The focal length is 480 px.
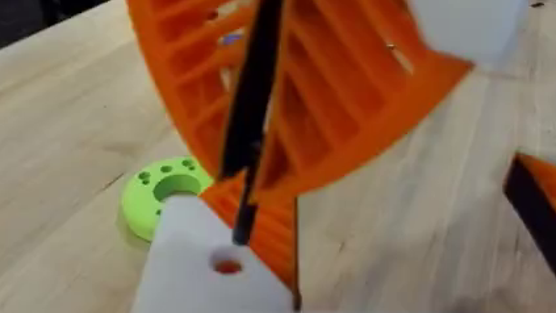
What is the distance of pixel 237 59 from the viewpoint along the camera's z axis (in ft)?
0.397

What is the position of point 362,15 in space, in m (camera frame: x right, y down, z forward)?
(0.019, -0.032, 0.106)

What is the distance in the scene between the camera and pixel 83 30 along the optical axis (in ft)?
2.272

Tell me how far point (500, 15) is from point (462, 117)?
0.474 metres

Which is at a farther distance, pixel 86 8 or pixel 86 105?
pixel 86 8

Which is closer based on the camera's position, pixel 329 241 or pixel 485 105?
pixel 329 241

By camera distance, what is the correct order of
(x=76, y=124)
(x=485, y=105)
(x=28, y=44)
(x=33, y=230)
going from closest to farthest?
(x=33, y=230) → (x=76, y=124) → (x=485, y=105) → (x=28, y=44)

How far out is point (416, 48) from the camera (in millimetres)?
97

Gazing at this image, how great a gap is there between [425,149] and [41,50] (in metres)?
0.508

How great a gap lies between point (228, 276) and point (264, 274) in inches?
0.52

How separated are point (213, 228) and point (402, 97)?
0.195 feet

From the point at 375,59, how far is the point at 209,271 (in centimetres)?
6.3

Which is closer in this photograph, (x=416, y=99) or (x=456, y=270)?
(x=416, y=99)

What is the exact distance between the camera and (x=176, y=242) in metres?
0.115

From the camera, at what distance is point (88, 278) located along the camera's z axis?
35.1 cm

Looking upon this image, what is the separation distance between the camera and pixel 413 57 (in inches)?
3.86

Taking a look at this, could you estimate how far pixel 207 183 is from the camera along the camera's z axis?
403 millimetres

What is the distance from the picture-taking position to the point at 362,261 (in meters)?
0.366

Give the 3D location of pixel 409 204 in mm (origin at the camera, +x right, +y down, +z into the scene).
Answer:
(115, 42, 417)

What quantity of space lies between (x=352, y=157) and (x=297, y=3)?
38 mm

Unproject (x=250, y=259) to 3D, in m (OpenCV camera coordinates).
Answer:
(-0.007, 0.028, 0.129)

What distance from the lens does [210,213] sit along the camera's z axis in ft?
0.443

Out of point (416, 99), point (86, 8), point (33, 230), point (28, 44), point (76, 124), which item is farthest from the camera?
point (86, 8)
